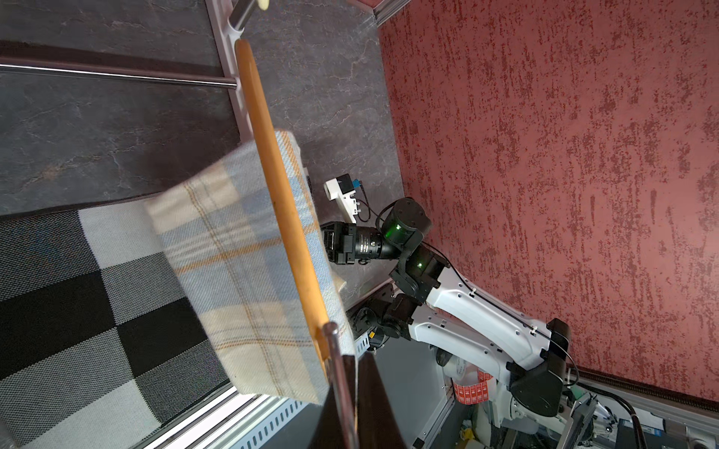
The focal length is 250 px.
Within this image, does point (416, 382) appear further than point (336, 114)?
Yes

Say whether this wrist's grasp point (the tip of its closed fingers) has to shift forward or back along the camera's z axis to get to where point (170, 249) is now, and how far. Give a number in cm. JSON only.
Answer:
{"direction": "forward", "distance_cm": 17.5}

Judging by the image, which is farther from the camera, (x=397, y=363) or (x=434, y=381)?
(x=434, y=381)

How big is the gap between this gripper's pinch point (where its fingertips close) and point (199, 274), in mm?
239

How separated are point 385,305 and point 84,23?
0.683 metres

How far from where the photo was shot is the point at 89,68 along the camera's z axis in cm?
32.6

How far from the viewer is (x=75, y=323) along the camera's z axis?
1.013ft

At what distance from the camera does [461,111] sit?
69.4 cm

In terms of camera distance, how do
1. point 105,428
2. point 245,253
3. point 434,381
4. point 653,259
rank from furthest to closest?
point 434,381
point 653,259
point 105,428
point 245,253

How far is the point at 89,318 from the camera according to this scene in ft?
1.040

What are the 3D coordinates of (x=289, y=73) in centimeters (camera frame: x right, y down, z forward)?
(-14.3, -29.7, 53.7)

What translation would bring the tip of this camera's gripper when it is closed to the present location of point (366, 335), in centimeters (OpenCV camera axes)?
(2.6, 22.7, 56.7)

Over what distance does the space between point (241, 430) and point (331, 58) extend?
0.757m

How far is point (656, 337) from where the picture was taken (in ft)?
1.767

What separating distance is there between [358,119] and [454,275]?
17.70 inches

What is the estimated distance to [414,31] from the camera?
0.730 m

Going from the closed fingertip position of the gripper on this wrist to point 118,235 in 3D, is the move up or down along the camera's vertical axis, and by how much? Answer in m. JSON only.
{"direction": "up", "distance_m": 0.035}

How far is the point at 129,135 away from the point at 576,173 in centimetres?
83.9

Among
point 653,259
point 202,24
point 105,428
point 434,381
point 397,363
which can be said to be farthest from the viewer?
point 434,381

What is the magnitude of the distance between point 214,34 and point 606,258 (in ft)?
2.938

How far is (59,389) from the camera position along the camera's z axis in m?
0.298

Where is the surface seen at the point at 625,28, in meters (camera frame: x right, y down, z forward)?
(0.499, -0.339, 0.469)

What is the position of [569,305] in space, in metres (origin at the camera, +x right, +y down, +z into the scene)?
(0.535, 0.194, 0.632)

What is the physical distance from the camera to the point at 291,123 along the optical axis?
0.536 m

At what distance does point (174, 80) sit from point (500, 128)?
69.4 cm

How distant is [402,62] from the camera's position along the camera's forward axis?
77.7 centimetres
